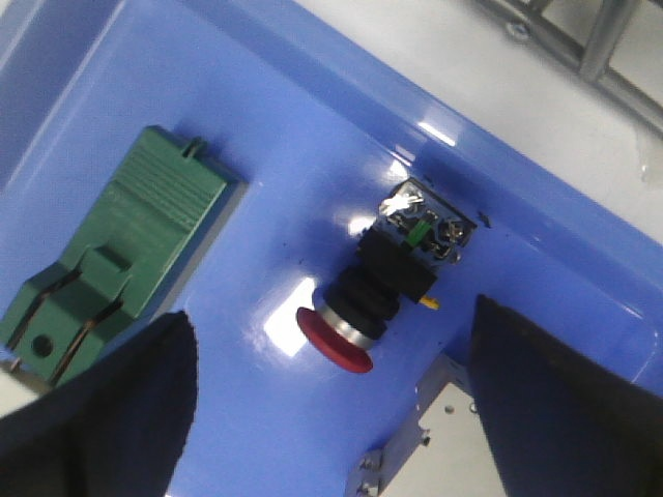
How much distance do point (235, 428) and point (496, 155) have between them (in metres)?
0.170

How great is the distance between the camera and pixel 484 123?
224mm

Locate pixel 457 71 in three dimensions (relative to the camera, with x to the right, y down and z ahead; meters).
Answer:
(0.055, -0.068, 0.226)

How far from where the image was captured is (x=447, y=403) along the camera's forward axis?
0.190 meters

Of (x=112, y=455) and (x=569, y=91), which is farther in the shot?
(x=569, y=91)

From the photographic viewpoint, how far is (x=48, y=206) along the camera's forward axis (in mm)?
248

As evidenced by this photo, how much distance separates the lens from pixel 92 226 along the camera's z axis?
21.4cm

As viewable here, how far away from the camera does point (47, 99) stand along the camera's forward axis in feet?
0.789

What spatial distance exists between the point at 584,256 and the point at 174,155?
0.170 m

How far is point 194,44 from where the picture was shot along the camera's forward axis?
0.777 feet

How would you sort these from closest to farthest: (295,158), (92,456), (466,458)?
(92,456), (466,458), (295,158)

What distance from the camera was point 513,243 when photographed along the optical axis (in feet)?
0.725

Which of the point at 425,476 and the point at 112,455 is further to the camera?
the point at 425,476

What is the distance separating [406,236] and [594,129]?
9.6cm

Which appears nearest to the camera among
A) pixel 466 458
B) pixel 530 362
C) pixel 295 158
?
pixel 530 362

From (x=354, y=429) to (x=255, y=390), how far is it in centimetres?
4.9

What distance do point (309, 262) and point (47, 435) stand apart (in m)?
0.172

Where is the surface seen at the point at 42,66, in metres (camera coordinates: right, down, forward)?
(-0.130, -0.071, 0.230)

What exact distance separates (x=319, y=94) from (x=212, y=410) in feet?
0.509

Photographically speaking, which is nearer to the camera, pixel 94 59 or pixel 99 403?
pixel 99 403

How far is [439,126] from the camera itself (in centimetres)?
19.7

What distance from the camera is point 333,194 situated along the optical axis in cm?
23.0

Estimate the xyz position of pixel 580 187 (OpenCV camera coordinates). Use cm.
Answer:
(10.6, -1.6, 21.9)
